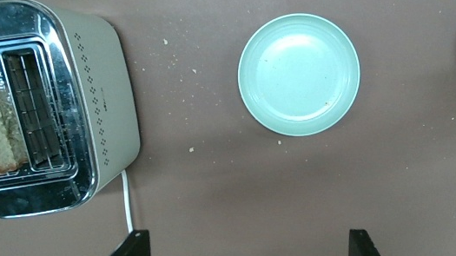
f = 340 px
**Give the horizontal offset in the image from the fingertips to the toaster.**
22.5cm to the left to line up with the toaster.

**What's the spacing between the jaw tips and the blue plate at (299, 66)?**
I estimate 42.4cm.

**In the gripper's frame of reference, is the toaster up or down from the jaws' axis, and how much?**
Target offset 7.5cm up.

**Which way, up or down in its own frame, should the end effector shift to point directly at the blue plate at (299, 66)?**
In the end effector's frame, pointing straight at the blue plate at (299, 66) requires the gripper to move up.

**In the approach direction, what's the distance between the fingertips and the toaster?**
The toaster is 21.6cm ahead.

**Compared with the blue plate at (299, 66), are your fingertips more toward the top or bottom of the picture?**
The fingertips are nearer the bottom of the picture than the blue plate at (299, 66).

